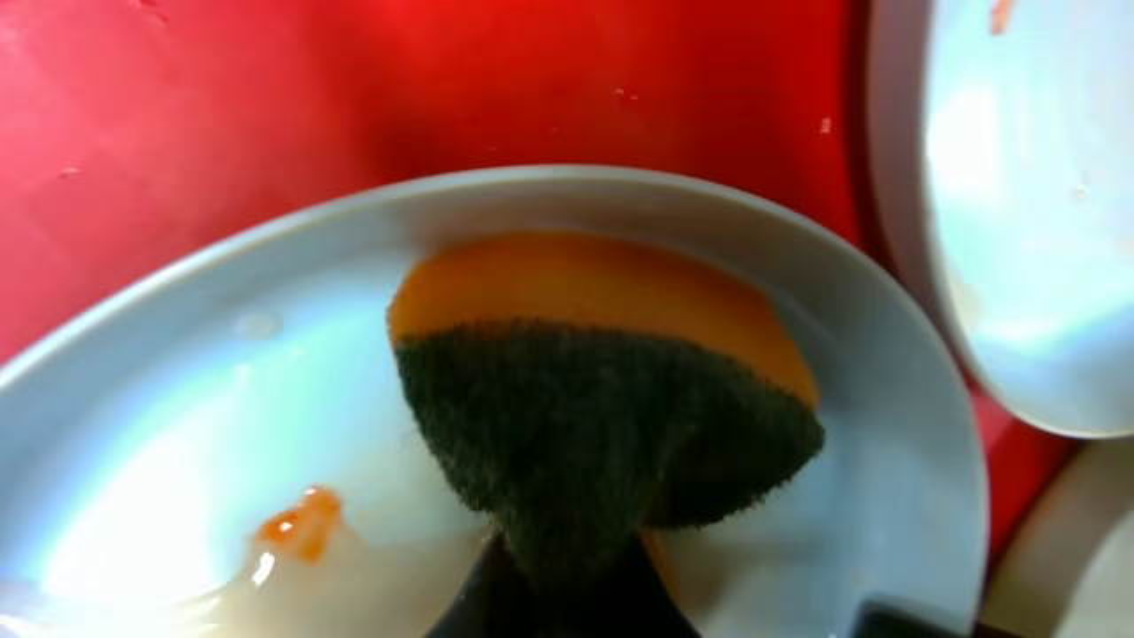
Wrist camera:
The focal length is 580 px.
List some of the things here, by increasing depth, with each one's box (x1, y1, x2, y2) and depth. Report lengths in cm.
white oval plate: [0, 167, 987, 638]; 8.8 cm
orange food scrap: [255, 486, 342, 564]; 10.0 cm
white oval plate: [868, 0, 1134, 438]; 11.4 cm
white dish: [982, 440, 1134, 638]; 13.9 cm

